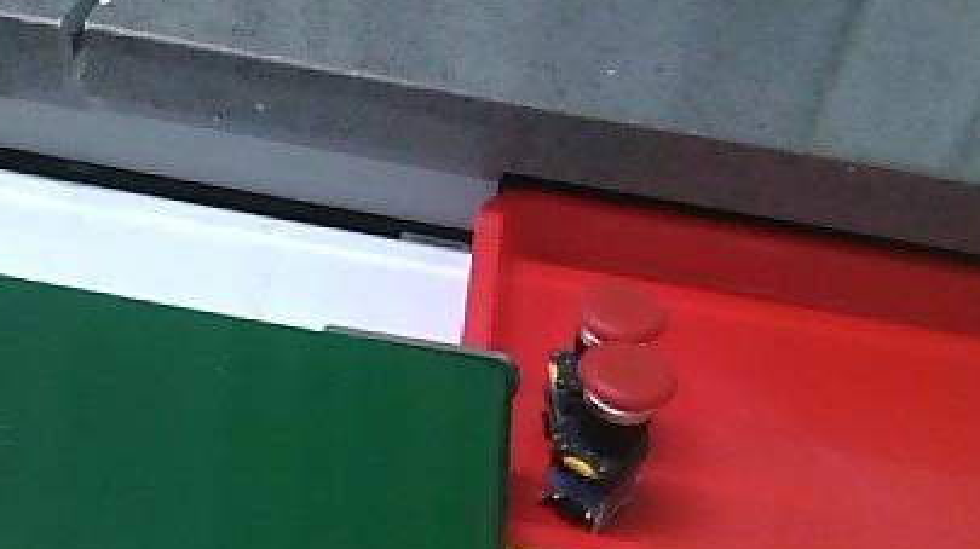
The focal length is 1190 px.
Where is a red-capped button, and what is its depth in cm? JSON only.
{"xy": [620, 313], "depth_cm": 49.2}
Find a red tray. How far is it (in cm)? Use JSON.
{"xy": [889, 436], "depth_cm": 56.8}
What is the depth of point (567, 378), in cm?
51.4
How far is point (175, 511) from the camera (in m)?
0.398
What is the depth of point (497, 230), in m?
0.610
